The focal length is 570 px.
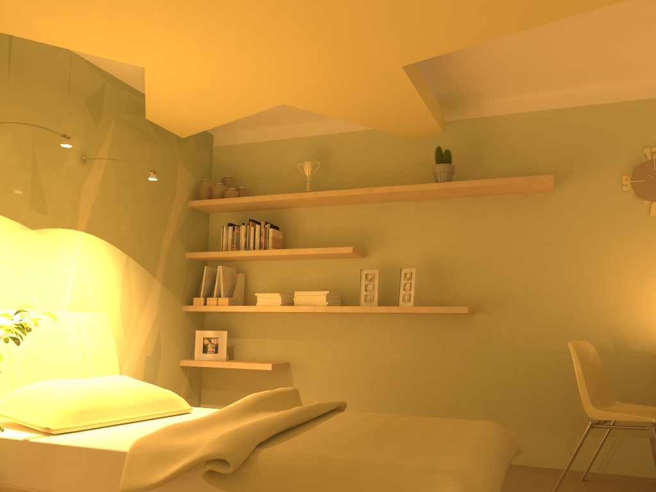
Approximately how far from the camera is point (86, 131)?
11.1ft

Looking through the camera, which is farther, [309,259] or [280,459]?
[309,259]

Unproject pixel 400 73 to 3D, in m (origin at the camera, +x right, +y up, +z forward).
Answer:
(0.38, 0.90, 2.97)

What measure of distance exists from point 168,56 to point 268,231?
161cm

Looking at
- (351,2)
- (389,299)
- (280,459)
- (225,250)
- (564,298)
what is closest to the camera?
(280,459)

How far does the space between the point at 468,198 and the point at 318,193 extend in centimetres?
103

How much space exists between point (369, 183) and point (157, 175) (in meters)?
1.52

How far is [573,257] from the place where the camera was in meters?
3.62

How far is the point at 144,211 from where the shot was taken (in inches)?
152

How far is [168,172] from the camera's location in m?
4.13

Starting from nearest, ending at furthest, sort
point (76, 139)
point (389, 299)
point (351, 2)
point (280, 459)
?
point (280, 459) → point (351, 2) → point (76, 139) → point (389, 299)

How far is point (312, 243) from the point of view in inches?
168

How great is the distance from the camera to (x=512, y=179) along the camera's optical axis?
3524 millimetres

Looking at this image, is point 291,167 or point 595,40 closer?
point 595,40

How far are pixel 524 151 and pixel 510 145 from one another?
107mm

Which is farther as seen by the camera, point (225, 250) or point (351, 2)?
point (225, 250)

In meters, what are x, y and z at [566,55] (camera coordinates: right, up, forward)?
(1.37, 1.09, 3.26)

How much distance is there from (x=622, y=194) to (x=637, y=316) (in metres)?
0.76

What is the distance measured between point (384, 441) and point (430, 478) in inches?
18.0

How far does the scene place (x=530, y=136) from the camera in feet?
12.5

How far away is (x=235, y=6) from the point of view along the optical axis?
238 cm

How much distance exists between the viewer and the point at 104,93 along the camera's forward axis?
355 cm

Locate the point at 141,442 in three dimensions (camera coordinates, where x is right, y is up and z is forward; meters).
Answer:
(-0.66, -0.69, 2.00)
